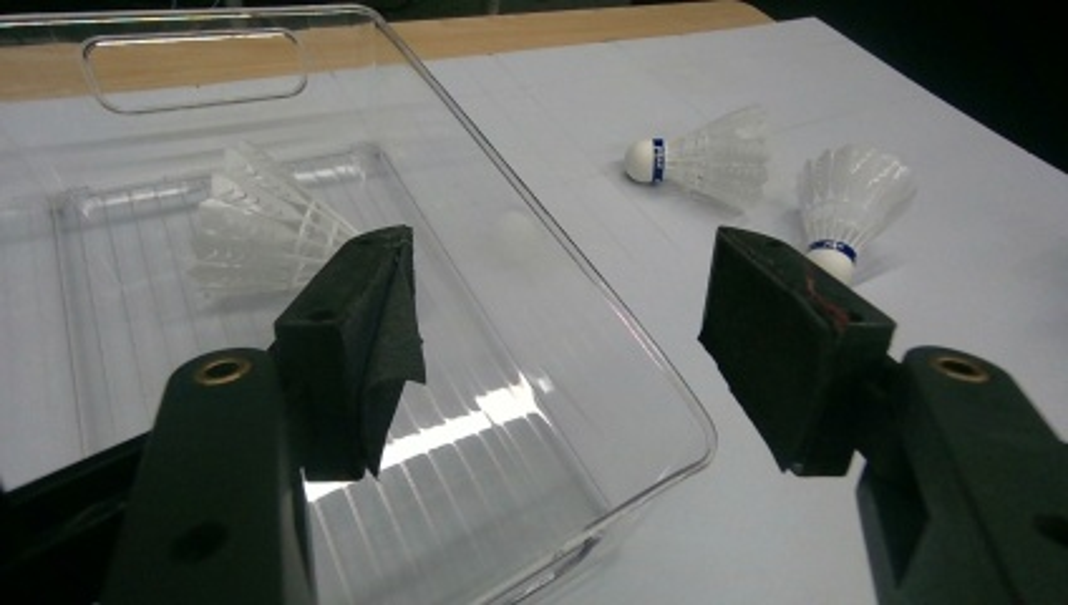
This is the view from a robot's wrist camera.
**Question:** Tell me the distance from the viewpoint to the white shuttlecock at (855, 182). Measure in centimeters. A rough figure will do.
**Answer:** 30 centimeters

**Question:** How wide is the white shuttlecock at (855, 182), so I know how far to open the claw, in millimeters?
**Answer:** 56 millimeters

